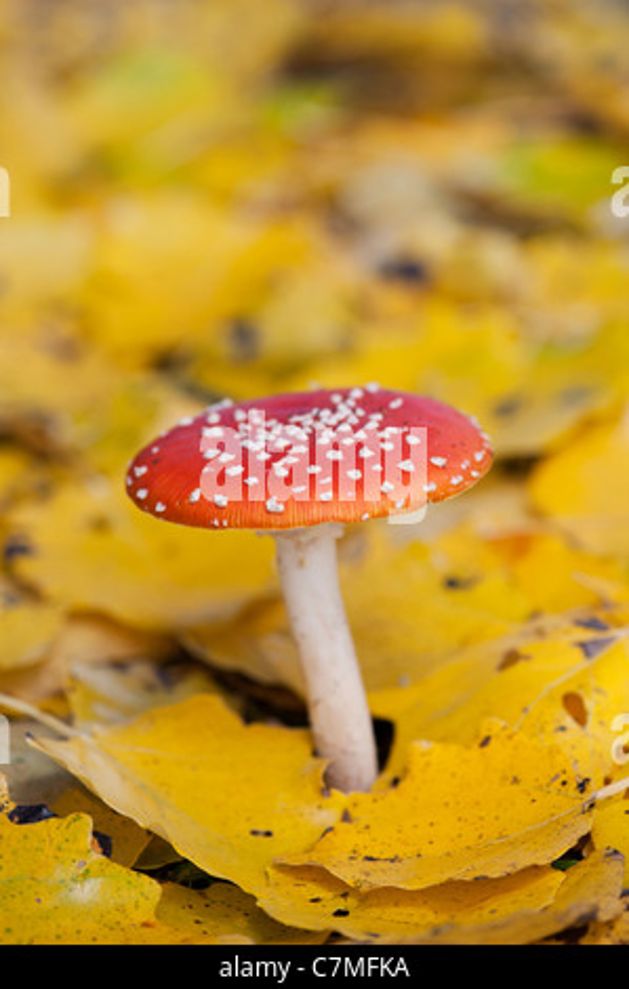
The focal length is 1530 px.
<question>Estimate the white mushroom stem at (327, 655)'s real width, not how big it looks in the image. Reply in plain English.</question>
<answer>About 0.015 metres.</answer>
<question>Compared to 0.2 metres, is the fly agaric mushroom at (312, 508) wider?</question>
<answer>no</answer>
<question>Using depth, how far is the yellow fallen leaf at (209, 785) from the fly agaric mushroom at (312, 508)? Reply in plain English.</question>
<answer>Roughly 0.089 metres.</answer>
